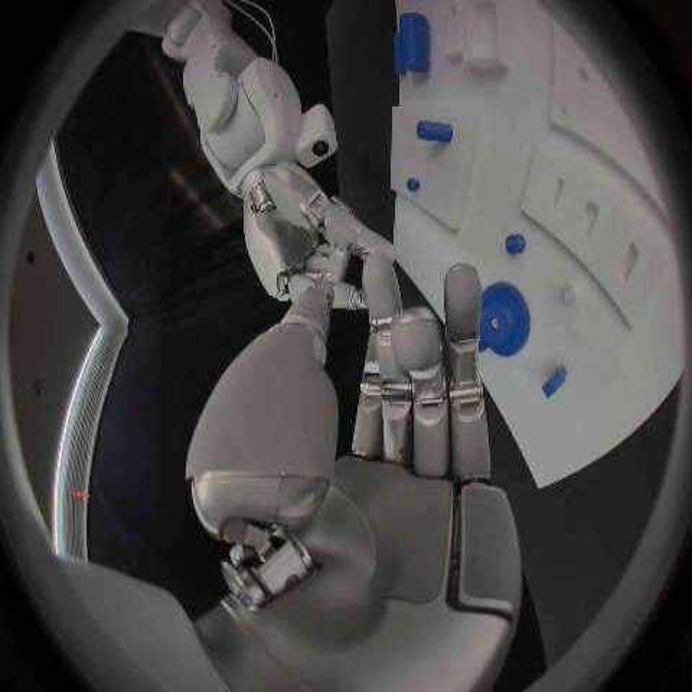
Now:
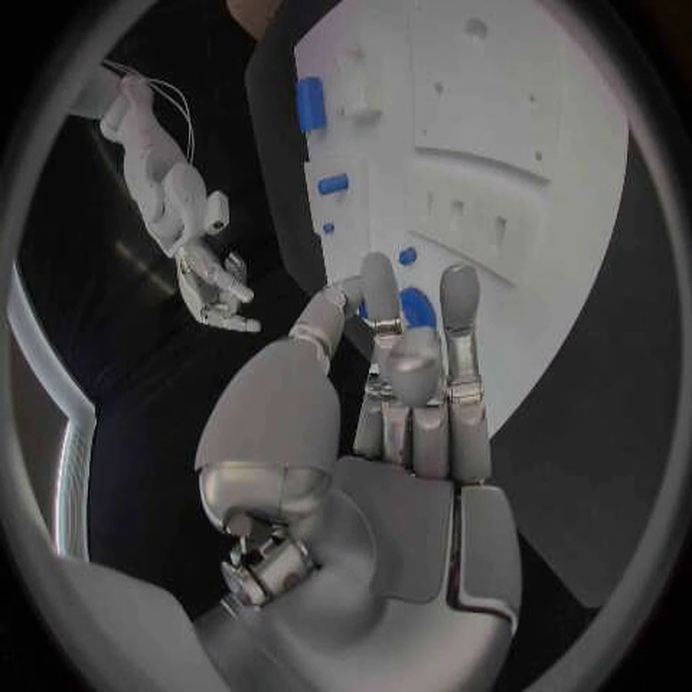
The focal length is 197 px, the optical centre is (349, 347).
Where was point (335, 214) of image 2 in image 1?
[426, 169]
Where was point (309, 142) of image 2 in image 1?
[402, 84]
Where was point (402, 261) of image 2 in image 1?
[508, 248]
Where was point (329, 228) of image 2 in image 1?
[414, 185]
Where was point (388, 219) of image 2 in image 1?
[497, 193]
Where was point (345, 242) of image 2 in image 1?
[432, 206]
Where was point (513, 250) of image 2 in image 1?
[638, 288]
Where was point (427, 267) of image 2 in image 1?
[534, 264]
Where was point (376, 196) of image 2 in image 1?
[486, 162]
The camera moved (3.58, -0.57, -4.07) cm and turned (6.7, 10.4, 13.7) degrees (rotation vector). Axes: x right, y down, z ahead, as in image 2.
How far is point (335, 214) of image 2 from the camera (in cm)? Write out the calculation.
Same point in image 1: (426, 169)
Lens distortion: too large to triangulate
Depth ≈ 26.8 cm
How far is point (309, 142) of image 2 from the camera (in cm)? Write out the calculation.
Same point in image 1: (402, 84)
Lens distortion: too large to triangulate
Depth ≈ 24.2 cm
